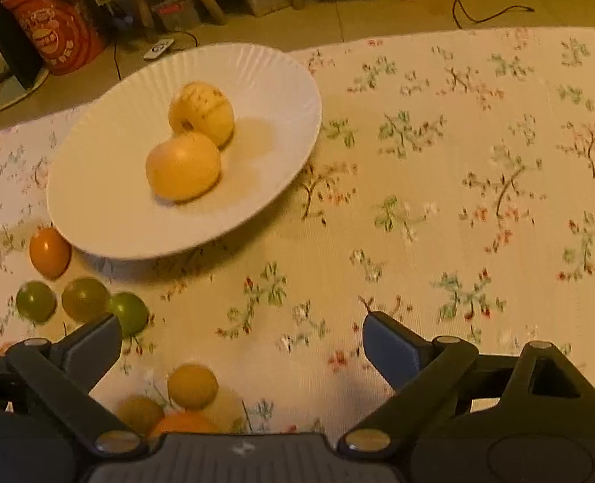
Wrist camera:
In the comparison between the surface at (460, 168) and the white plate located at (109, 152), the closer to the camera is the surface at (460, 168).
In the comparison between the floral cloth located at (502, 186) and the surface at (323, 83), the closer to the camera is the floral cloth located at (502, 186).
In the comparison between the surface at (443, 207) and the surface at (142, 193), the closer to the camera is the surface at (443, 207).
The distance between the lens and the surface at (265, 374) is 21.1 cm.
